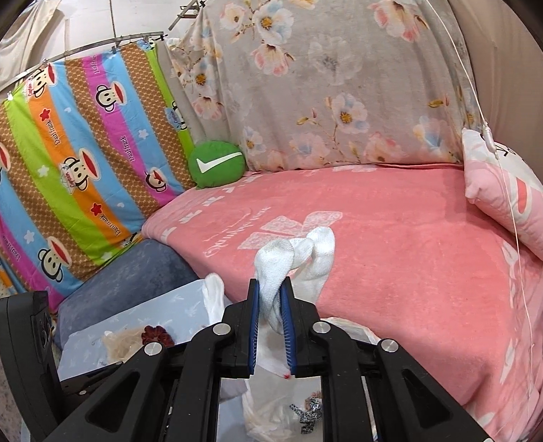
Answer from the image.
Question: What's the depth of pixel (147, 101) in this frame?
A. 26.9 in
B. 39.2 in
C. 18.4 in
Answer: B.

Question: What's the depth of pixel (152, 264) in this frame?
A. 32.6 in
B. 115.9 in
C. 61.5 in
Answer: A.

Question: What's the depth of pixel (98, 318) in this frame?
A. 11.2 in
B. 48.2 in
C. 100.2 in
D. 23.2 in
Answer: D.

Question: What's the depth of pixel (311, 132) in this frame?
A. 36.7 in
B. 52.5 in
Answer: A.

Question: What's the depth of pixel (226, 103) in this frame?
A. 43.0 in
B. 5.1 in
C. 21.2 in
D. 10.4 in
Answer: A.

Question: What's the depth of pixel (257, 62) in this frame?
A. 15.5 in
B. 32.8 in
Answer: B.

